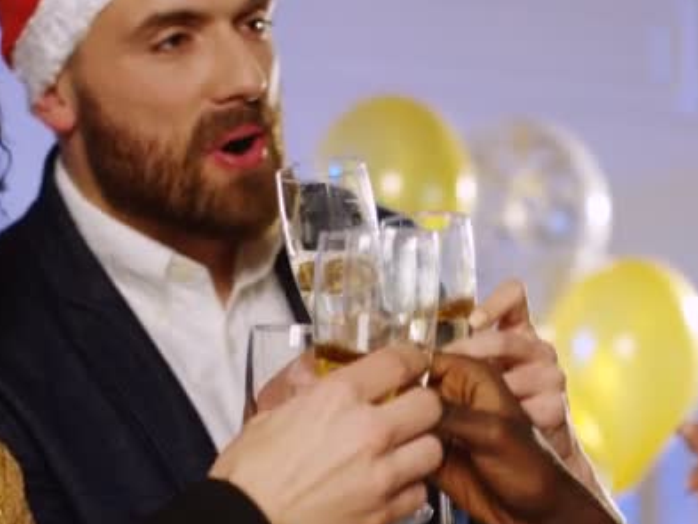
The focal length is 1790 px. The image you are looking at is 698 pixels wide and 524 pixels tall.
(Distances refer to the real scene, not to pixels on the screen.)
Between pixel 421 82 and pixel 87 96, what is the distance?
2283 mm

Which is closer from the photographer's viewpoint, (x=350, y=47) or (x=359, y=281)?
(x=359, y=281)

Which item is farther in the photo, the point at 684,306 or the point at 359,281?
the point at 684,306

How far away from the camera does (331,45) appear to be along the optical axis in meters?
4.42

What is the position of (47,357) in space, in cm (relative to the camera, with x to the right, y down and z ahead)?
(-36, 11, 211)

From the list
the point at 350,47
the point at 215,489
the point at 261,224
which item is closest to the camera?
the point at 215,489

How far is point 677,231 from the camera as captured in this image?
503 cm

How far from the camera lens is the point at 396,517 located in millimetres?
1472

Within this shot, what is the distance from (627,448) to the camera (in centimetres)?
379

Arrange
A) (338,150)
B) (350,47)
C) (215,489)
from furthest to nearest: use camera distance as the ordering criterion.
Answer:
(350,47) > (338,150) > (215,489)

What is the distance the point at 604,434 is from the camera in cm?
378

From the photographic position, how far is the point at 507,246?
4368 millimetres

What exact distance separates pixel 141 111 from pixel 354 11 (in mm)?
2231

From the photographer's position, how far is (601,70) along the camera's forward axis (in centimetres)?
486

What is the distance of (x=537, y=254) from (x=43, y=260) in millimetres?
2314

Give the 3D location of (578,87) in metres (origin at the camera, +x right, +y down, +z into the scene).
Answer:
(0.62, -0.47, 4.82)

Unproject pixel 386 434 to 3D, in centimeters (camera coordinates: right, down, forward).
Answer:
(3, 14, 144)

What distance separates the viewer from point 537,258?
4363 millimetres

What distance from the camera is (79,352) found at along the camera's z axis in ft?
6.97

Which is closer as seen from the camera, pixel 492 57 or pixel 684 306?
pixel 684 306

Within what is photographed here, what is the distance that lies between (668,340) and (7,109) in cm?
149

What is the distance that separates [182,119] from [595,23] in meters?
2.78

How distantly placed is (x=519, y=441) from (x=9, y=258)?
0.93 meters
